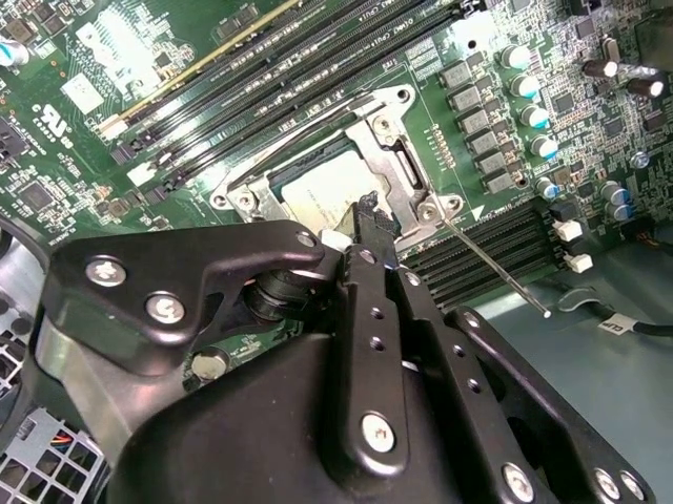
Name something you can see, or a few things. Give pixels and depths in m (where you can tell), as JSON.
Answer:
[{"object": "thin metal locking lever", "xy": [494, 264]}, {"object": "cpu", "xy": [321, 189], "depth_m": 0.184}, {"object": "cover", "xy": [405, 169], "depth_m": 0.182}]

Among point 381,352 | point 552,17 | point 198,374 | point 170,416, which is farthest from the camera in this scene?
point 198,374

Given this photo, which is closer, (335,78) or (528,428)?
(528,428)

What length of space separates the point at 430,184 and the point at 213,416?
0.482ft

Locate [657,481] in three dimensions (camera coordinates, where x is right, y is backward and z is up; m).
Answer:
(0.104, -0.133, -0.075)

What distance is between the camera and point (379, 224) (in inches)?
6.48

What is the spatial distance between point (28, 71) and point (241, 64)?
0.087 metres

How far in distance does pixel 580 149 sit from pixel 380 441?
0.567 feet

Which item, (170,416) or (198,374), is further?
(198,374)

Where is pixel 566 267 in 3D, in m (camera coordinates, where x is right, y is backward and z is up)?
(0.111, -0.199, -0.009)

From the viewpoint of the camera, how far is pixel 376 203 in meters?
0.186

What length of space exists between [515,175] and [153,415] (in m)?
0.177

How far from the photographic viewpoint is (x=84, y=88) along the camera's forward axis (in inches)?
6.69

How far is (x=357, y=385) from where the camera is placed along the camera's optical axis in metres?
0.075

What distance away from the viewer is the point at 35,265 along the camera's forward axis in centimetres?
22.5

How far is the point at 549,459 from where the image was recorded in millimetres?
90

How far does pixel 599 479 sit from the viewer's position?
80 mm

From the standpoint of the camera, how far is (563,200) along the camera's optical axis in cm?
19.4
